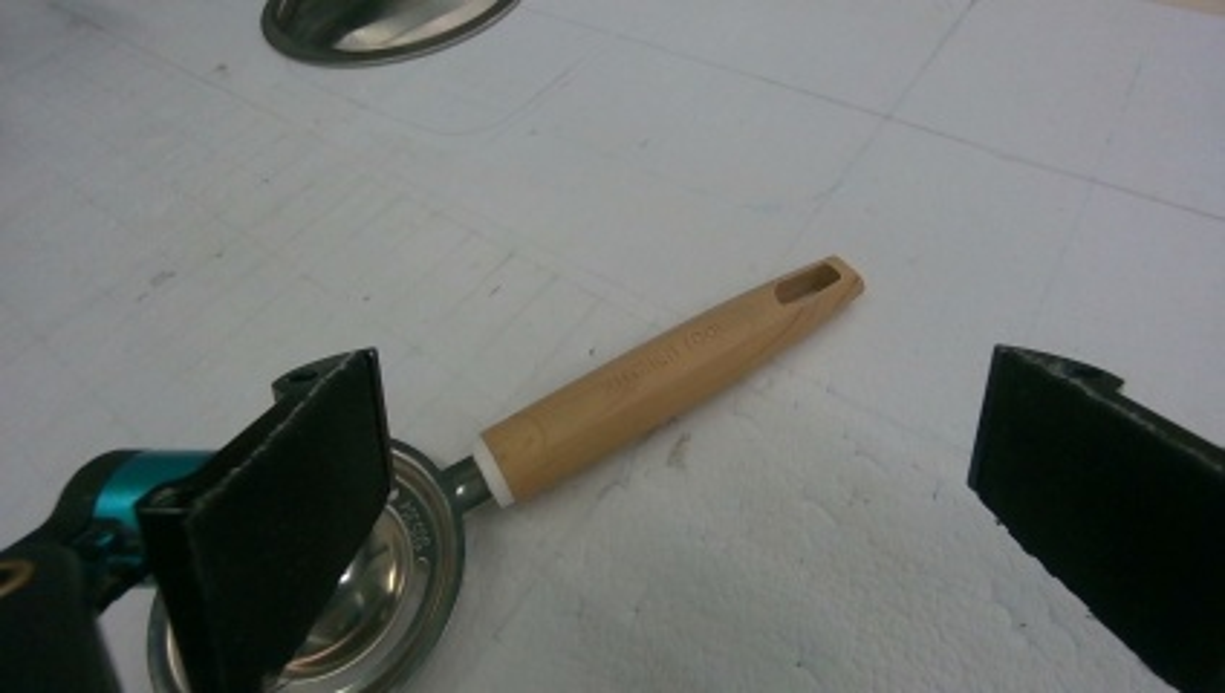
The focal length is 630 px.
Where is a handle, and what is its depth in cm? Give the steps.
Position in the image: (541, 446)
Endpoints: (652, 342), (687, 405)
Apparent span = √((687 - 652)² + (405 - 342)²) = 72 px
Actual span ≈ 1.9 cm
Distance = focal length × actual span / apparent span = 630 × 1.9 / 72 = 16.6 cm
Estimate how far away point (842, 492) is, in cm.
15.6
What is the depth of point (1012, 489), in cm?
8.4
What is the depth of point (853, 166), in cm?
22.5
